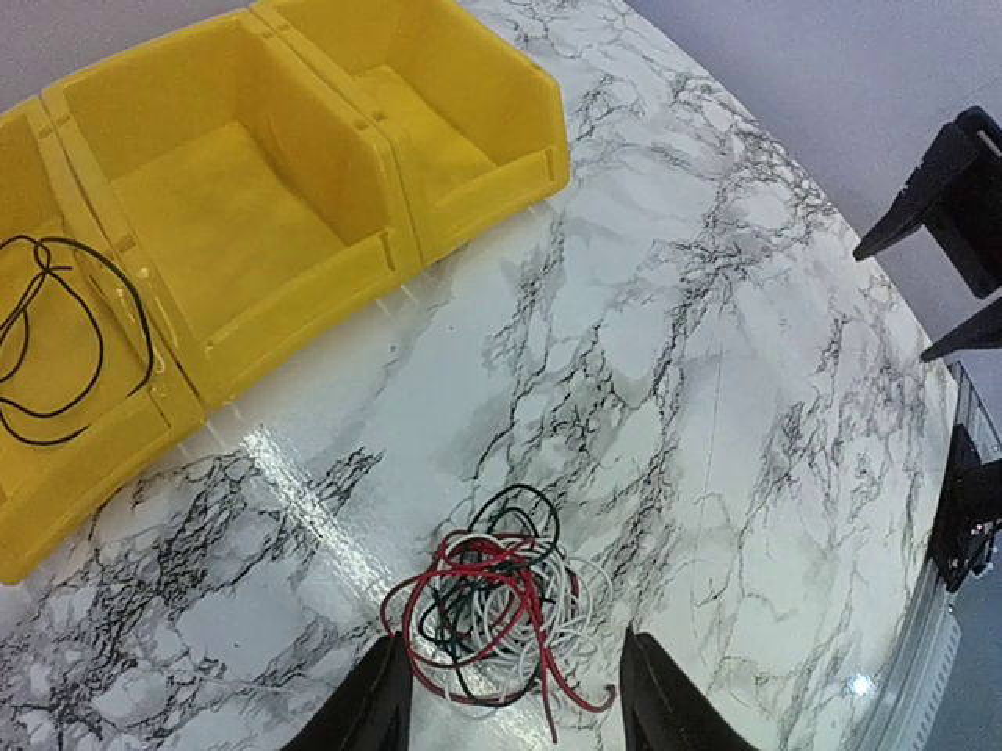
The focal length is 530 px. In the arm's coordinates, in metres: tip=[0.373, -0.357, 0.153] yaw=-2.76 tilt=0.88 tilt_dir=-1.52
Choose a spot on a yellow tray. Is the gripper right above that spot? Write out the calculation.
Yellow tray: at (54, 485)
Where the gripper would land: (402, 620)
Gap right in the picture ≈ -0.147 m
Gap up in the picture ≈ 0.037 m
Picture right, in the arm's axes = (cos(yaw), sin(yaw)) = (cos(-2.76), sin(-2.76)) = (-0.928, -0.372)
Picture up, in the arm's axes = (-sin(yaw), cos(yaw)) = (0.372, -0.928)
Move = gap right × picture right + gap up × picture up = -0.147 × (-0.928, -0.372) + 0.037 × (0.372, -0.928) = (0.150, 0.020) m
New position = tip + move = (0.373, -0.357) + (0.150, 0.020) = (0.523, -0.337) m
Length of the move = √(0.150² + 0.020²) = 0.151 m
Lined up (within 0.02 m)? 0.151 ≥ 0.02, so no
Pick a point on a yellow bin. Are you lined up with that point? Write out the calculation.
Yellow bin: at (245, 194)
Where the gripper would land: (402, 620)
Gap right in the picture ≈ -0.105 m
Gap up in the picture ≈ 0.212 m
Picture right, in the arm's axes = (cos(yaw), sin(yaw)) = (cos(-2.76), sin(-2.76)) = (-0.928, -0.372)
Picture up, in the arm's axes = (-sin(yaw), cos(yaw)) = (0.372, -0.928)
Move = gap right × picture right + gap up × picture up = -0.105 × (-0.928, -0.372) + 0.212 × (0.372, -0.928) = (0.176, -0.158) m
New position = tip + move = (0.373, -0.357) + (0.176, -0.158) = (0.549, -0.515) m
Length of the move = √(0.176² + (-0.158)²) = 0.237 m
Lined up (within 0.02 m)? 0.237 ≥ 0.02, so no
